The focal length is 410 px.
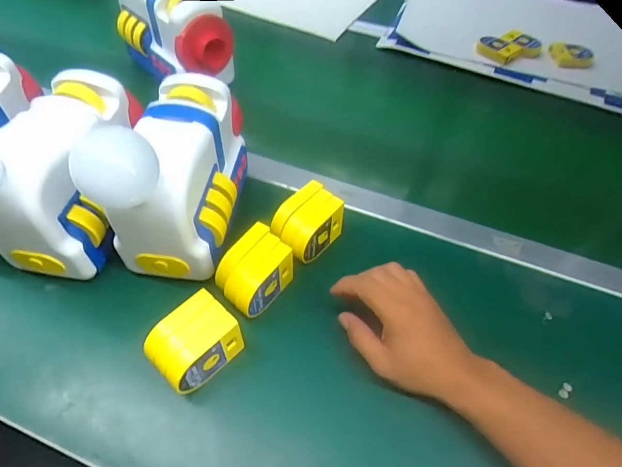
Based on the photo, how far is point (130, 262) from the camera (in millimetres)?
420

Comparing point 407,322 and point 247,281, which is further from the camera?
point 247,281

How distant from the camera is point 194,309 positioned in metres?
0.369

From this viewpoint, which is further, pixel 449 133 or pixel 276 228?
pixel 449 133

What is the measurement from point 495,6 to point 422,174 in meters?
0.917

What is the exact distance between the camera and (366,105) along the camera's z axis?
5.561 feet

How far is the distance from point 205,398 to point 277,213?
0.944ft

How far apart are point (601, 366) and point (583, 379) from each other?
39mm

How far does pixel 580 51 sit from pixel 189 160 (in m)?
0.758

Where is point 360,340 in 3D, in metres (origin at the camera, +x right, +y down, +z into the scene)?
(0.046, 0.098, 0.374)

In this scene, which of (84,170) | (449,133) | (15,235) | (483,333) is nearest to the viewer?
(84,170)

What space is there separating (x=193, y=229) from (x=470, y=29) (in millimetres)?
1092

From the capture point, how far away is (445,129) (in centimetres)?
161.4

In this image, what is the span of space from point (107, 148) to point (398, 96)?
1485 mm

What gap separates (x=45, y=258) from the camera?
399mm

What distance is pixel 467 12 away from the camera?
1.120m

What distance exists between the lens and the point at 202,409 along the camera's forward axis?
21.59 inches

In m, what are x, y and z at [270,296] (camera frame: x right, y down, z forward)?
(-0.042, 0.065, 0.420)

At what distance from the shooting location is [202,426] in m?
0.545

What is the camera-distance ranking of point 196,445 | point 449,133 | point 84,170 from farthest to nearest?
point 449,133
point 196,445
point 84,170

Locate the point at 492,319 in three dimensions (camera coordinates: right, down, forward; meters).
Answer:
(0.214, 0.102, 0.481)

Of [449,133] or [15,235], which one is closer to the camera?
[15,235]

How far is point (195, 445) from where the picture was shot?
546 millimetres
